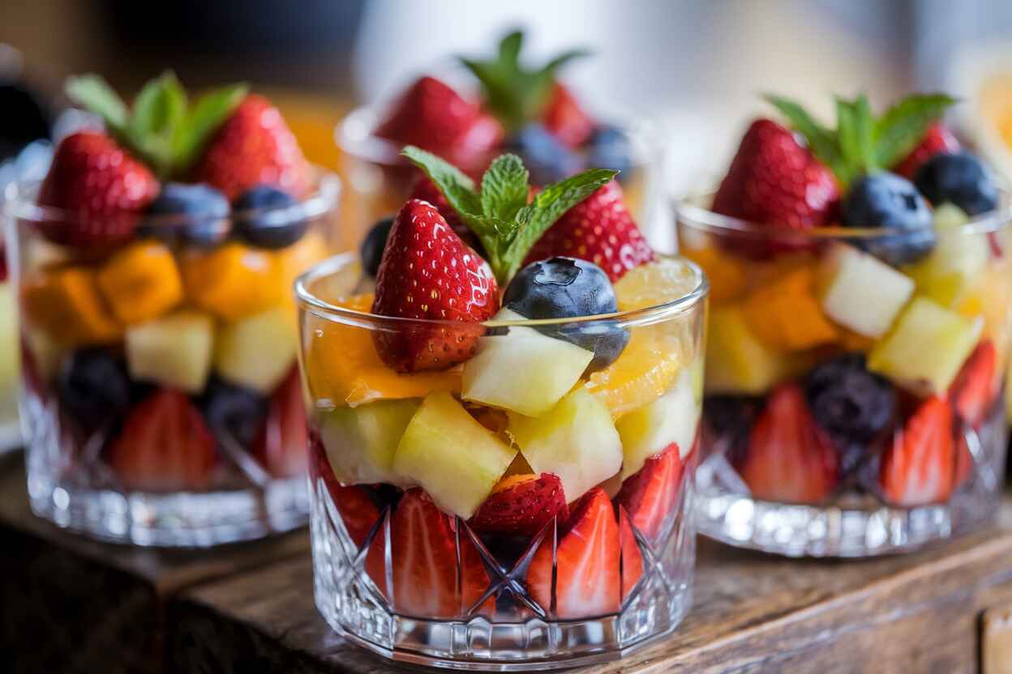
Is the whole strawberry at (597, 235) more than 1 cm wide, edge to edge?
yep
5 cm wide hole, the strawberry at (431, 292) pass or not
yep
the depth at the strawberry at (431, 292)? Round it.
39 cm
